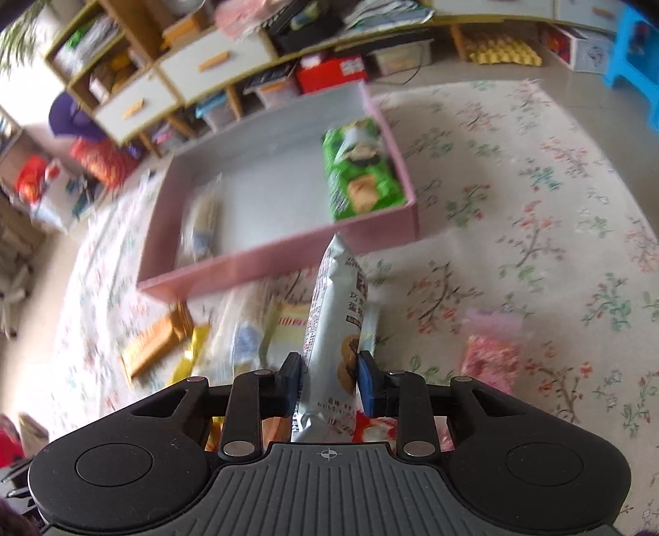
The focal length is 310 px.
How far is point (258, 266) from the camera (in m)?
0.226
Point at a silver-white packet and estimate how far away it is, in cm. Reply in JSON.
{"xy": [333, 322], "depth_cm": 12.2}
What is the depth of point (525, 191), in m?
0.205
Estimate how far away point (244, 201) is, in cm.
29.4
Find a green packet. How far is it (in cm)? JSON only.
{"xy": [360, 169], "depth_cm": 21.1}
